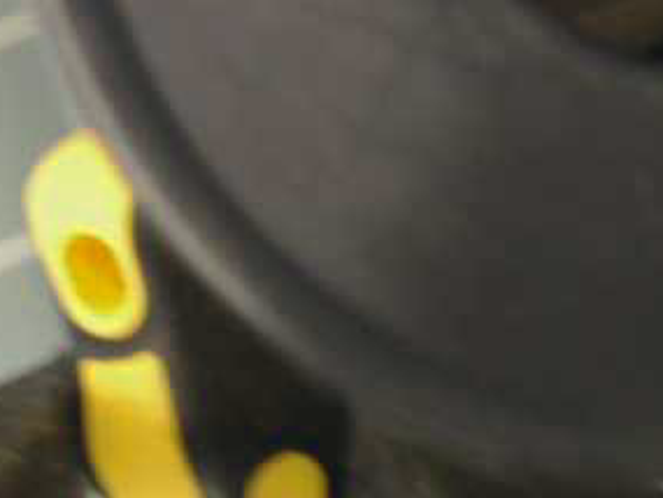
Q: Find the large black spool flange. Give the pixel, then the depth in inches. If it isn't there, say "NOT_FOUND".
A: [501, 131], 3.3 inches
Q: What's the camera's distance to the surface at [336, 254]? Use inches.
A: approx. 3.3 inches
